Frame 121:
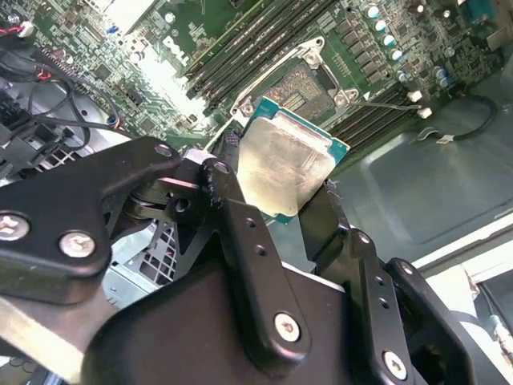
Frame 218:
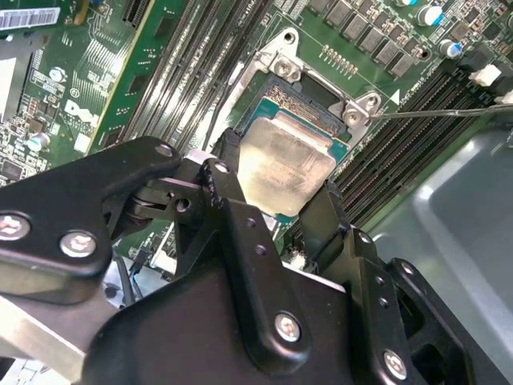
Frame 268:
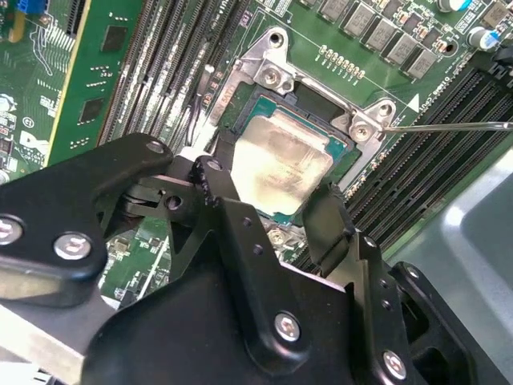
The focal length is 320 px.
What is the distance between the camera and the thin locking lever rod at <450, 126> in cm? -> It's about 11.0 cm away.
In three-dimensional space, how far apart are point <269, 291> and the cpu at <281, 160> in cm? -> The distance is about 8.5 cm.
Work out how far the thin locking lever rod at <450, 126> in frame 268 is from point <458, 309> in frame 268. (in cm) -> The distance is about 8.2 cm.
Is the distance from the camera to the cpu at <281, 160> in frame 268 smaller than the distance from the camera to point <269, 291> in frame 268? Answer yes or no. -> No.
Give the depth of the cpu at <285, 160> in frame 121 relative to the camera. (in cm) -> 14.0 cm or so.
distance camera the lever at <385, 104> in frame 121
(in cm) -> 29.0 cm, roughly.
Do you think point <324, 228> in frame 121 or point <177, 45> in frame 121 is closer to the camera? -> Point <324, 228> in frame 121 is the nearer one.
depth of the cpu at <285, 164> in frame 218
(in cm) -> Roughly 14.1 cm from the viewpoint.
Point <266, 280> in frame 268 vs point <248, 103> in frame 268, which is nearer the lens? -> Point <266, 280> in frame 268, it seems.
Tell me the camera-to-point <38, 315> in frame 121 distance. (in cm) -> Approximately 5.4 cm.
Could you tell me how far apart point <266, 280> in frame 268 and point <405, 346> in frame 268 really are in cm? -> Straight line: 3.7 cm.
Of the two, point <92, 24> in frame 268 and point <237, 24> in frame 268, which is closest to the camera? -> Going with point <92, 24> in frame 268.
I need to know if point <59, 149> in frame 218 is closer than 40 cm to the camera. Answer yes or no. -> Yes.
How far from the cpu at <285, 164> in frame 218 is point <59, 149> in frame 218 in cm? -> About 14.3 cm apart.
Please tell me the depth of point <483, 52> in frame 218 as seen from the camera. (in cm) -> It's 14.3 cm away.
